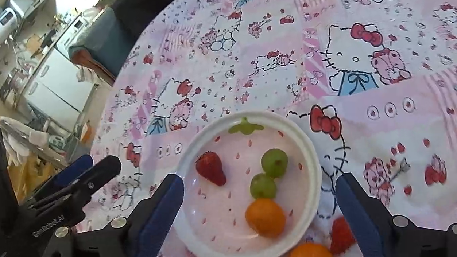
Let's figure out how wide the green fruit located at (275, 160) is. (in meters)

Looks like 0.030 m.

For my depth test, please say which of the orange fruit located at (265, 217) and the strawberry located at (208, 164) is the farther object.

The strawberry, it's more distant.

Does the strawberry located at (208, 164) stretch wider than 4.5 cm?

no

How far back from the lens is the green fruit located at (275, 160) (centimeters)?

The green fruit located at (275, 160) sits about 24.4 cm away.

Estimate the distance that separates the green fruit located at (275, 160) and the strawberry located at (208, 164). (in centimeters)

About 8.9 cm apart.

